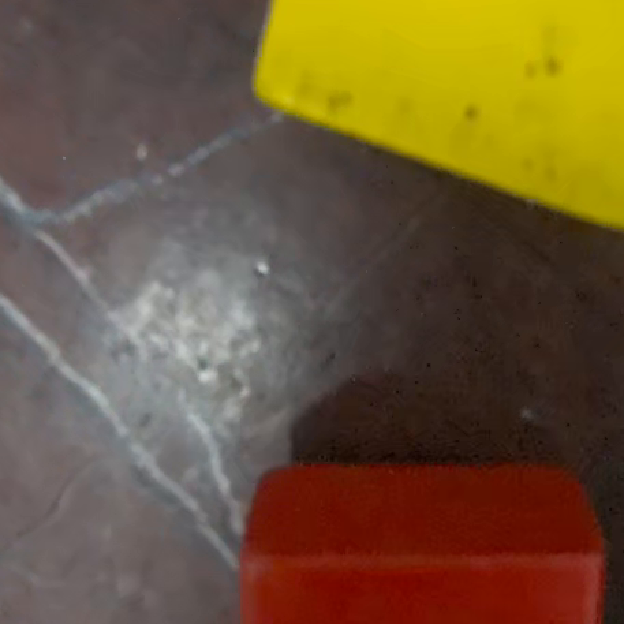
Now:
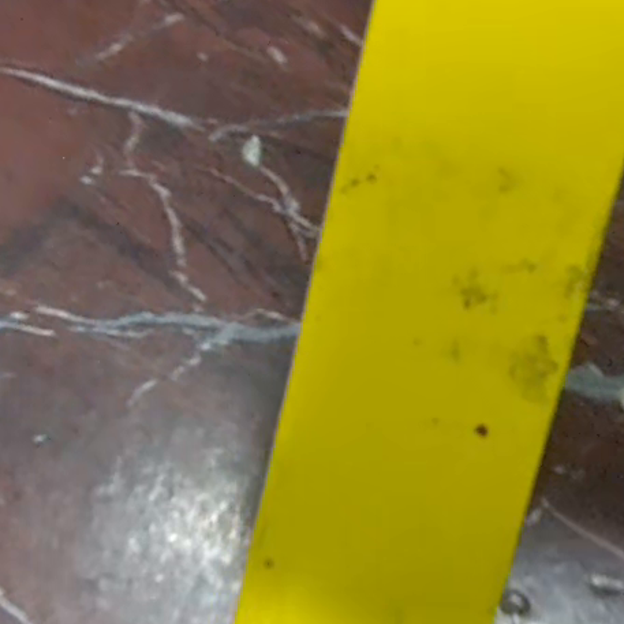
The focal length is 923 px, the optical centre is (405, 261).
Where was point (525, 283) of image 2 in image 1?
out of view
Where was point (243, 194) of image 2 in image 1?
out of view
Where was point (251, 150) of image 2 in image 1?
out of view
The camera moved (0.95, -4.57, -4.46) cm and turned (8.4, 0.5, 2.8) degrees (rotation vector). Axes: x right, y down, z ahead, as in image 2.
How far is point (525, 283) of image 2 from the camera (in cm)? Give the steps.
Match in image 1: out of view, so can't triangulate
Estimated depth ≈ 10.0 cm
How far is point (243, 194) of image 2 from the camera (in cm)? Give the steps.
Match in image 1: out of view, so can't triangulate
Estimated depth ≈ 11.6 cm
